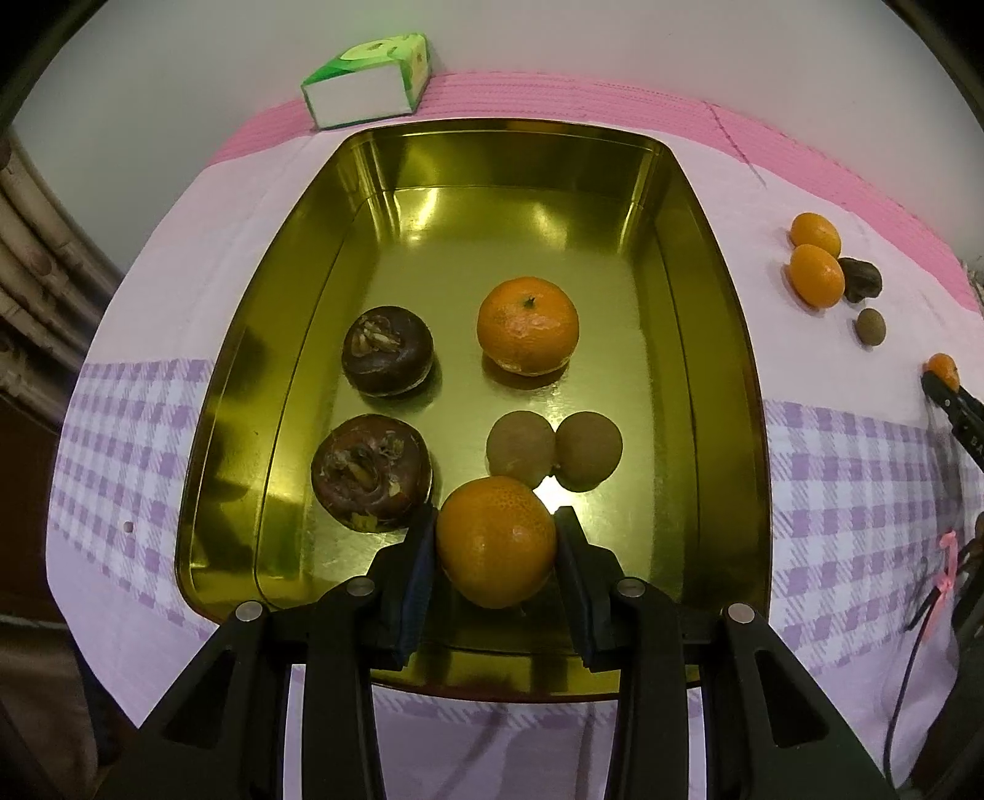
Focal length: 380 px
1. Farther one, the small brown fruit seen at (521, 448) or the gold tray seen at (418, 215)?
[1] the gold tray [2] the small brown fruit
[1]
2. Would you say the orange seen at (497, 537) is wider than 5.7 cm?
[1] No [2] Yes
[1]
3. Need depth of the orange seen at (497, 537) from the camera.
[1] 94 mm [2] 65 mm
[1]
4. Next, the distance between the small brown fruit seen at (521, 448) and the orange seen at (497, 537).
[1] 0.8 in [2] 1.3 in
[2]
